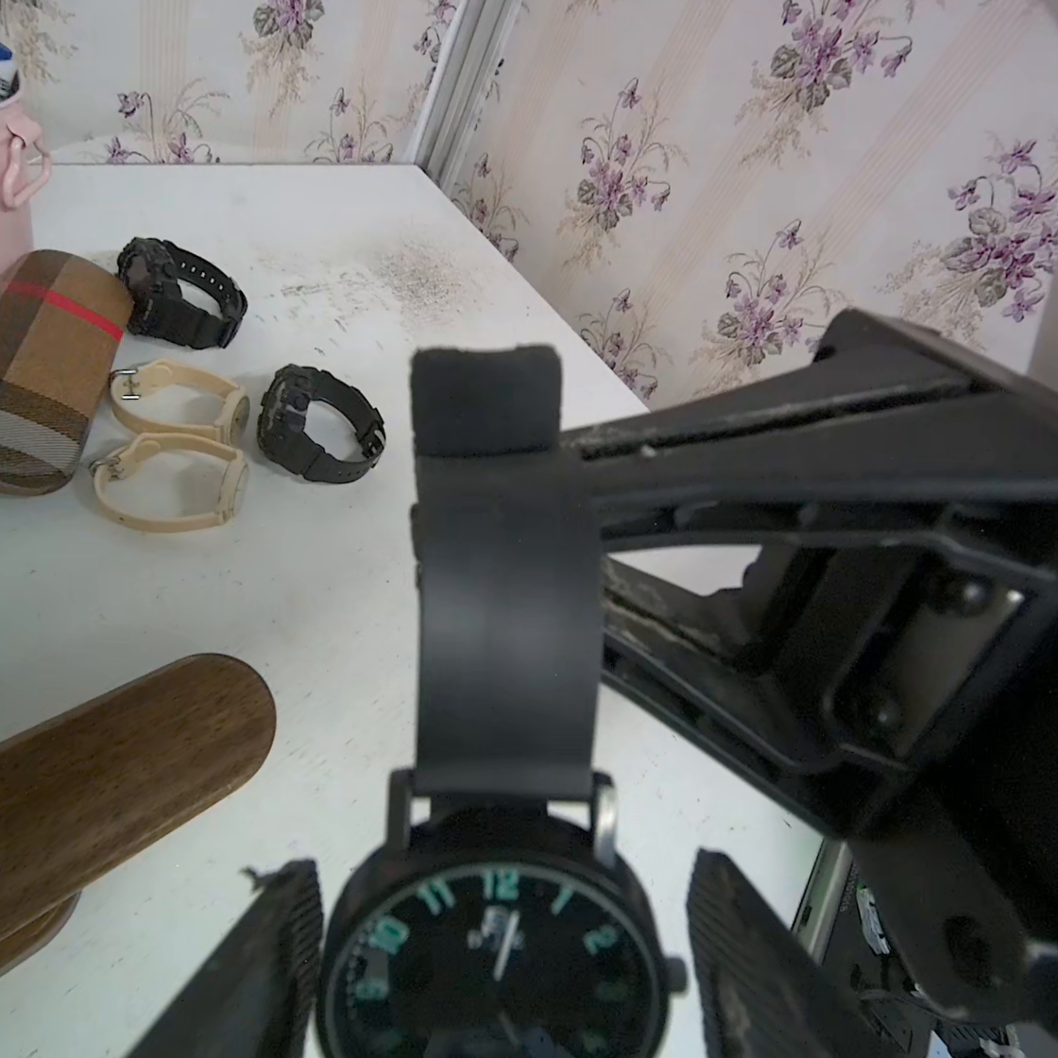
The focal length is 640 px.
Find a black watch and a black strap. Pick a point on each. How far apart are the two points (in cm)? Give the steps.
Black watch: at (298, 383), depth ≈ 38.6 cm
Black strap: at (506, 588), depth ≈ 6.8 cm
Offset across the image ≈ 15.5 cm
Depth offset = 38.6 - 6.8 = 31.8 cm
Distance = √(offset across the image² + depth offset²) = √(15.5² + 31.8²) = 35.4 cm
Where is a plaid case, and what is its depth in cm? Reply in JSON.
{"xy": [15, 403], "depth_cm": 31.3}
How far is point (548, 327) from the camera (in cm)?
66.3
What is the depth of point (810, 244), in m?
0.595
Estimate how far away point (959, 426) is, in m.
0.082
